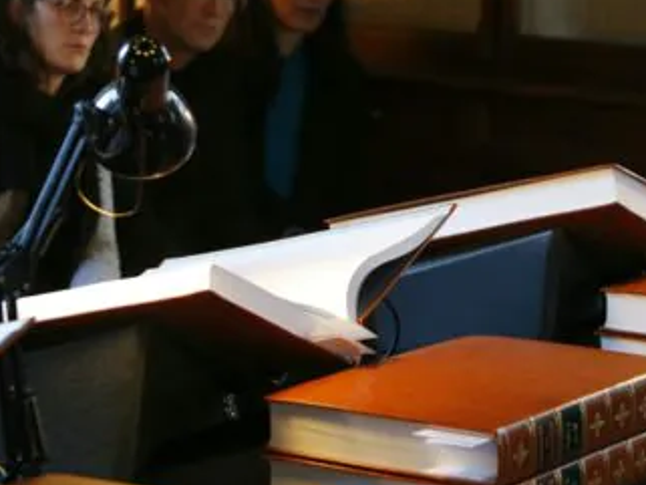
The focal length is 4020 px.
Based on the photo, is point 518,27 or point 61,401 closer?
point 61,401

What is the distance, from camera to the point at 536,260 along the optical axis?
4.30m

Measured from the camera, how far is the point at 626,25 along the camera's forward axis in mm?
9283

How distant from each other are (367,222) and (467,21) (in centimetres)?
563

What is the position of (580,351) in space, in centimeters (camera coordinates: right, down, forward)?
(24, 10, 382)

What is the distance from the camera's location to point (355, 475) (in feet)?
11.1

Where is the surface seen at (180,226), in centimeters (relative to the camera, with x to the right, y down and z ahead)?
(-28, -3, 788)

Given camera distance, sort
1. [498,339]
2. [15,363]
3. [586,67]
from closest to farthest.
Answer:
[15,363] → [498,339] → [586,67]

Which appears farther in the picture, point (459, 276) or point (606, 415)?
point (459, 276)

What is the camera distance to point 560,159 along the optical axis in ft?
30.4

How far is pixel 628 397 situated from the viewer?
11.7 feet

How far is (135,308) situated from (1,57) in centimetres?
322

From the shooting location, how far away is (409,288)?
4.20m

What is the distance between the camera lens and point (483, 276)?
14.1ft

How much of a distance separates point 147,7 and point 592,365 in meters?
4.24

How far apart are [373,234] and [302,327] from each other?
0.36 metres

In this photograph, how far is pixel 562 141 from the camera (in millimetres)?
9227

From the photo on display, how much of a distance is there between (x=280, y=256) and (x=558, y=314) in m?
0.63

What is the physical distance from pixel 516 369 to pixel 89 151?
1.73ft

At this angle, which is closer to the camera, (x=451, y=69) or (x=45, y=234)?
(x=45, y=234)

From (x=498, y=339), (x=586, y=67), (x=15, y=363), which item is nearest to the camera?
(x=15, y=363)

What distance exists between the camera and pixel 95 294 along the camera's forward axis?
3402 millimetres

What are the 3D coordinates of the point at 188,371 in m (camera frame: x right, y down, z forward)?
(-0.12, 0.11, 3.58)
